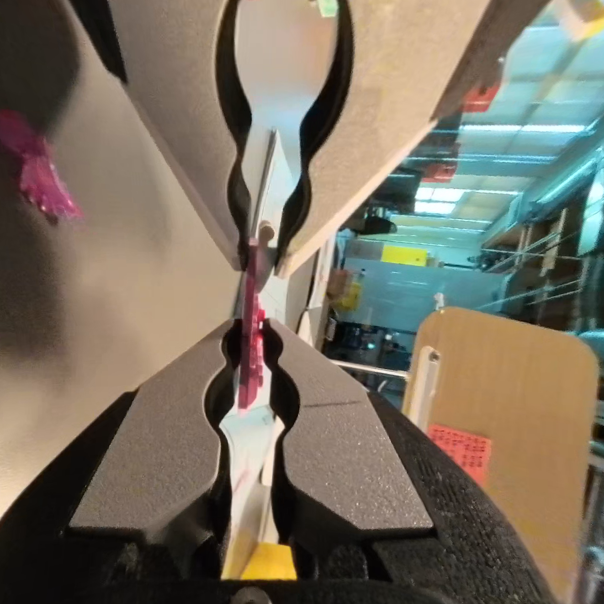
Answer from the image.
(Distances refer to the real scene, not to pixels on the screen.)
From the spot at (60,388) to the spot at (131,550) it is 0.069 m.
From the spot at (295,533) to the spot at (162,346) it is 0.112 m.
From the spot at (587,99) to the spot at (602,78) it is 0.318 m.
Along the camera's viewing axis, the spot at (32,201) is 0.088 m out.
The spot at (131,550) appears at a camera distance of 0.052 m.
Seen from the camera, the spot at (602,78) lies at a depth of 4.498 m.
